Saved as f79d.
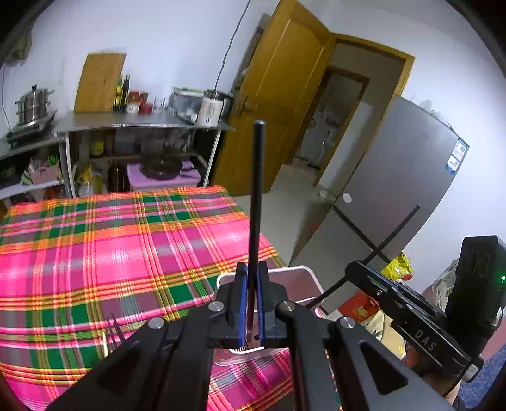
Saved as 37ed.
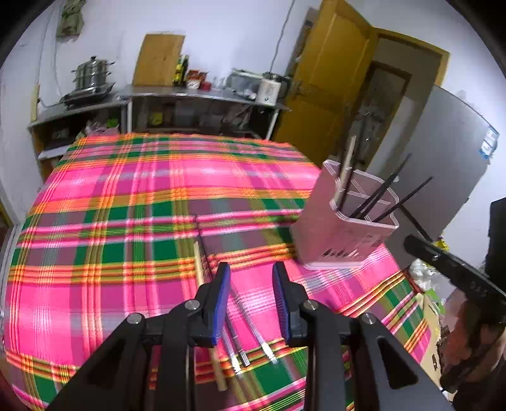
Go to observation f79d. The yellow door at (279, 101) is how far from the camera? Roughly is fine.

142 cm

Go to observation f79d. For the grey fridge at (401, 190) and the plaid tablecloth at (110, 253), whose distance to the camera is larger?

the grey fridge

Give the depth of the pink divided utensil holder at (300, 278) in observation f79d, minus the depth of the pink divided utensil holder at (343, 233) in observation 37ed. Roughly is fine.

4 cm

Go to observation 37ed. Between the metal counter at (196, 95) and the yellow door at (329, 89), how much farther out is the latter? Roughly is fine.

36 cm

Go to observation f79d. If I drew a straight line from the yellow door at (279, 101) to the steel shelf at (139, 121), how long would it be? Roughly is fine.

111 cm

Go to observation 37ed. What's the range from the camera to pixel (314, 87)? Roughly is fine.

128 cm

